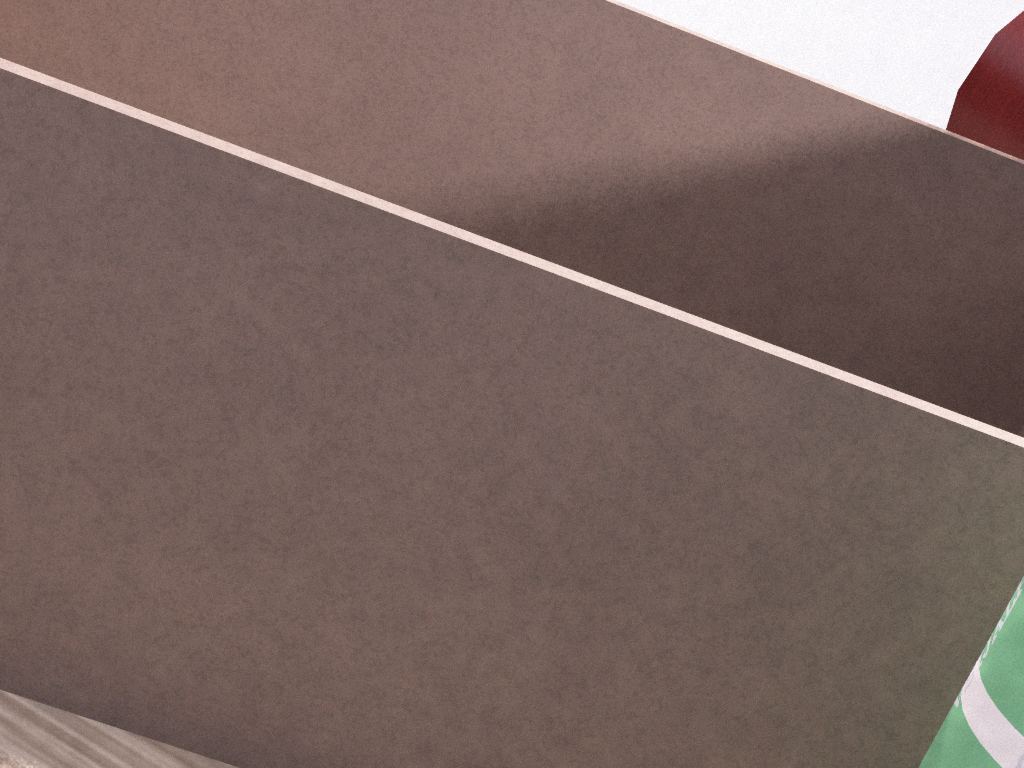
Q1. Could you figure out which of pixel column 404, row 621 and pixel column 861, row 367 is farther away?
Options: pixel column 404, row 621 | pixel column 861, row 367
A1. pixel column 861, row 367

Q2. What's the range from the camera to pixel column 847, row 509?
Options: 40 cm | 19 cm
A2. 40 cm

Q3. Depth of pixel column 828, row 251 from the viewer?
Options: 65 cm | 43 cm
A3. 65 cm

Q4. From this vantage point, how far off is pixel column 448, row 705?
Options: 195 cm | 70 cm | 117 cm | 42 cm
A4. 42 cm

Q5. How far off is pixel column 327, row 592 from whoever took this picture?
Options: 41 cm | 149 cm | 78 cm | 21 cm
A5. 41 cm

